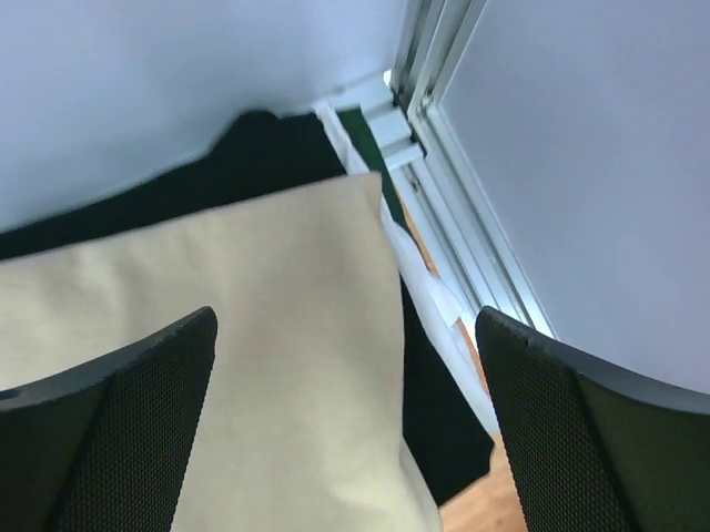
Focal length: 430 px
1. Between the spot at (x=326, y=221) and the spot at (x=320, y=122), which is further from where the shot was taken?
spot at (x=320, y=122)
2. how far away is the spot at (x=460, y=283) from the camera in this shot
(Unit: cm) Number only.
29.4
3. Which one is deeper in the image, the spot at (x=492, y=53) or the spot at (x=110, y=409)?
spot at (x=492, y=53)
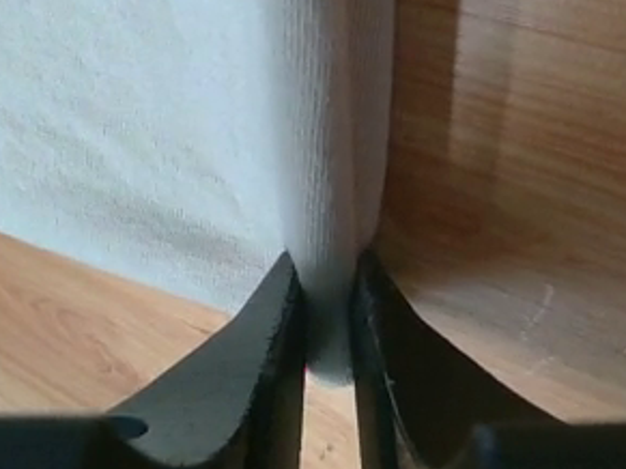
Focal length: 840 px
4. Between the spot at (x=173, y=399) and the spot at (x=35, y=63), which is further from where the shot was taken?
spot at (x=35, y=63)
5. how far away is the spot at (x=267, y=39) from the camera in this shot
(Unit: cm) Number only.
11.4
6. Which one is deeper in the image, the spot at (x=233, y=48) or the spot at (x=84, y=278)?
spot at (x=84, y=278)
